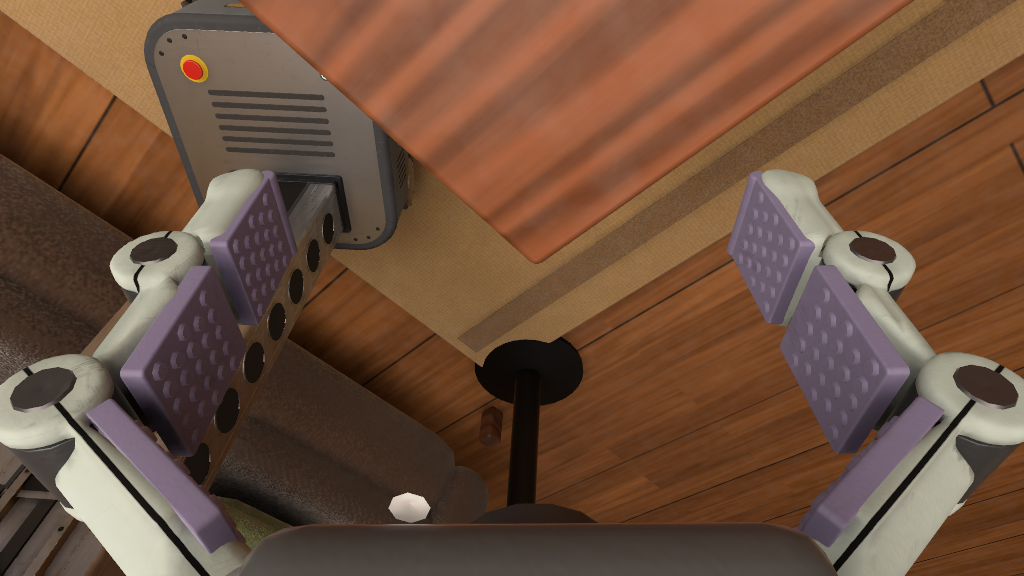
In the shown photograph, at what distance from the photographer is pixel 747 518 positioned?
2.30 metres

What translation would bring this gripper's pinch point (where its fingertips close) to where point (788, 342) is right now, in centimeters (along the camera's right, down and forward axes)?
(5.5, 3.0, -2.3)

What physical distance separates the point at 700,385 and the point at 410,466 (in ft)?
3.02

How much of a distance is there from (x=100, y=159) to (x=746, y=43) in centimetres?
157.4

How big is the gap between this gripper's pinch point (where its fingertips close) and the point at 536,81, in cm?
37.0

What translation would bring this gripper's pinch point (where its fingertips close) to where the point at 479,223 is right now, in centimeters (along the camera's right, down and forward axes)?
(-8.3, -14.5, 133.7)

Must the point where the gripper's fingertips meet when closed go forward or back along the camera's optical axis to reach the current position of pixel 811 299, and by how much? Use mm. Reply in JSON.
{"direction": "back", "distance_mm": 32}

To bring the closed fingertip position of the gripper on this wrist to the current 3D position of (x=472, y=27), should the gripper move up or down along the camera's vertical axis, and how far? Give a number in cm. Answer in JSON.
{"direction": "up", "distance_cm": 18.4}

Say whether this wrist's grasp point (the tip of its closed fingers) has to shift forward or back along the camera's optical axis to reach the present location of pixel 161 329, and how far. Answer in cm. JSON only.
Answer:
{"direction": "back", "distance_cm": 4.7}

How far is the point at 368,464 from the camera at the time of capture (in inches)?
61.04

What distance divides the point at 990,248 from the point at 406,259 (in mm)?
1477

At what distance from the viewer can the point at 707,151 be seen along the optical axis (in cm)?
131.4

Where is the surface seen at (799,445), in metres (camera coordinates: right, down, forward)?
(0.982, 0.538, 1.991)

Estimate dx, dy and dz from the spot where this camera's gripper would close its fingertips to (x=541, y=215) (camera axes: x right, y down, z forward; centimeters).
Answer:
(2.8, -5.1, 41.9)

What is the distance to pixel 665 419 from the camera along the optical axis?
76.74 inches

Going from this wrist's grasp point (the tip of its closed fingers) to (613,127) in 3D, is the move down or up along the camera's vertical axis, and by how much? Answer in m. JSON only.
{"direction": "up", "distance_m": 0.118}

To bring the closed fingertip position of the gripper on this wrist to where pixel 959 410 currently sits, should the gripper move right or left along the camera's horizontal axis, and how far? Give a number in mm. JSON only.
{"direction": "right", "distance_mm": 61}

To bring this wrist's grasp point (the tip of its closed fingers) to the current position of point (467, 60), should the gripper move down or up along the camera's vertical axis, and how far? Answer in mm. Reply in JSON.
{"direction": "up", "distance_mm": 164}

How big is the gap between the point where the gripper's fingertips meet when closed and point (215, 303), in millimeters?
67

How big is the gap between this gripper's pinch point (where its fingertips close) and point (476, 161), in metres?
0.40
